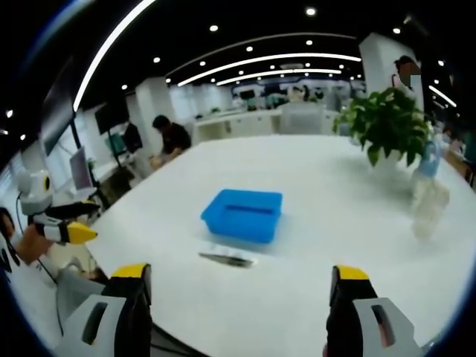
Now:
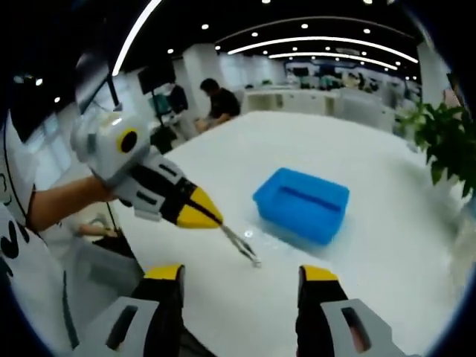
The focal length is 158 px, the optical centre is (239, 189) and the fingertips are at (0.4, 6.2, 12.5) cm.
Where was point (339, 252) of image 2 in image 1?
[283, 246]
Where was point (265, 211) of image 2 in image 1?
[213, 227]
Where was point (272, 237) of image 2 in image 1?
[223, 246]
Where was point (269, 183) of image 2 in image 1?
[214, 203]
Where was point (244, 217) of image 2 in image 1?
[195, 235]
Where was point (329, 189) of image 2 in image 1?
[264, 197]
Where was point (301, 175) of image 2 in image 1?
[240, 192]
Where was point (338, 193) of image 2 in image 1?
[271, 199]
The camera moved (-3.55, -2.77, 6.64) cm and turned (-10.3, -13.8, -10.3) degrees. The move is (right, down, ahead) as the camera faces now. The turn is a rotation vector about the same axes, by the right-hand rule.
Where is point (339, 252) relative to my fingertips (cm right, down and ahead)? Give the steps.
Match in image 1: (283, 246)
Lens distortion: too large to triangulate
Depth by eye ≈ 22.5 cm
Right of the camera ≈ 17.8 cm
Down from the camera ≈ 11.3 cm
From the fingertips = (right, down, depth) − fingertips = (17.8, 11.3, 22.5) − (0.4, 6.2, 12.5) = (17.4, 5.1, 10.0) cm
Would the fingertips close on that exact spot? no
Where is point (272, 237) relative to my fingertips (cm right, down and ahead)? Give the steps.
Match in image 1: (223, 246)
Lens distortion: small
With the camera's turn undone = (223, 246) rotated by (10.3, 13.8, 10.3) degrees = (254, 215)
Disparity in y = 215 − 237 = -22 px
Pixels from centre = 215 − 189 = 26 px
Depth = (focal length × move down − pixels from centre × move ahead) / disparity = (158 × (-2.77) − 26 × 6.64) / (-22) = (-437.66 − 172.64) / (-22) = -610.3 / (-22) = 27.7 cm
Right of the camera ≈ 6.0 cm
Down from the camera ≈ 9.0 cm
From the fingertips = (right, down, depth) − fingertips = (6.0, 9.0, 27.7) − (0.4, 6.2, 12.5) = (5.6, 2.8, 15.2) cm
Would the fingertips close on that exact spot? no
